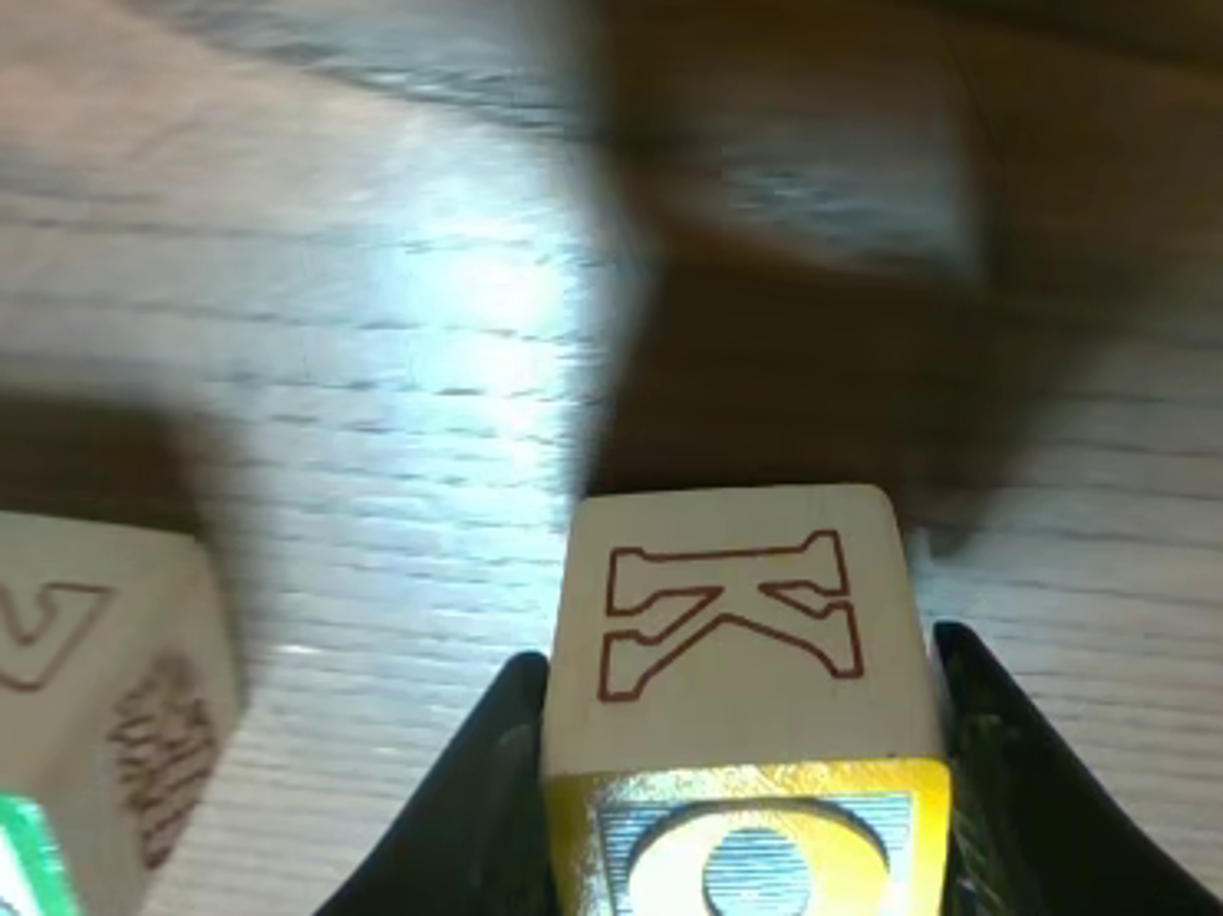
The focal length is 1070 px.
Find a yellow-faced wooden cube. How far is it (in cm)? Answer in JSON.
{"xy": [740, 752], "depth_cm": 7.6}
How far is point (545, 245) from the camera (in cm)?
8.9
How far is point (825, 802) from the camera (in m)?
0.076
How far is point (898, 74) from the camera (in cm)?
8.0
